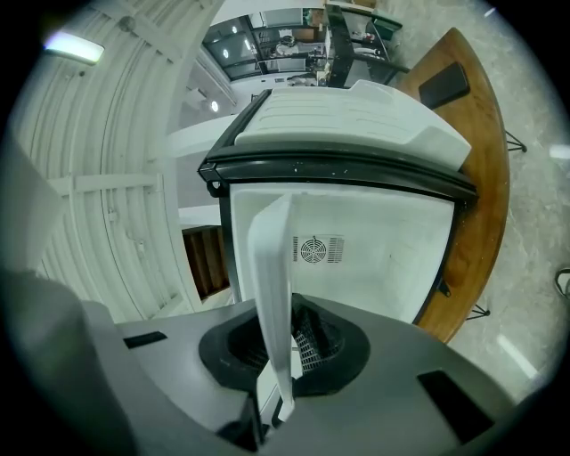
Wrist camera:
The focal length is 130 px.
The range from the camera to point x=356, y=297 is 16.6 in.
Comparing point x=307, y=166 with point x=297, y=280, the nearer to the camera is point x=307, y=166.
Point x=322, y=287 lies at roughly 17.3 in from the camera.
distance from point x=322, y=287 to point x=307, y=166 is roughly 16.7 in
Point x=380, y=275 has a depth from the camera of 15.4 in.
